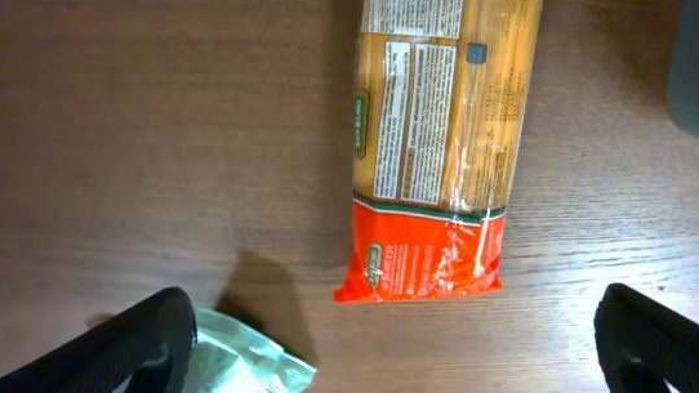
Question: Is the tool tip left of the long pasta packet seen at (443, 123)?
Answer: Yes

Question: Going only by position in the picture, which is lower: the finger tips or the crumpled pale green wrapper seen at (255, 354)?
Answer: In the picture, the crumpled pale green wrapper seen at (255, 354) appears lower than the finger tips.

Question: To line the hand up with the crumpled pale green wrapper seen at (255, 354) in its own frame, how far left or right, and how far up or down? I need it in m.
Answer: You'd move 0.080 meters left and 0.122 meters down.

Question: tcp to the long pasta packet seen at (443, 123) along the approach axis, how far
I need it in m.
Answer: Around 0.110 meters forward.

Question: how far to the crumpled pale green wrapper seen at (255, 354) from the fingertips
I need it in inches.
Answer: About 6.7 inches straight-line.

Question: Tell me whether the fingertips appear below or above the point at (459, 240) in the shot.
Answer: The fingertips appear below the point at (459, 240) in the shot.

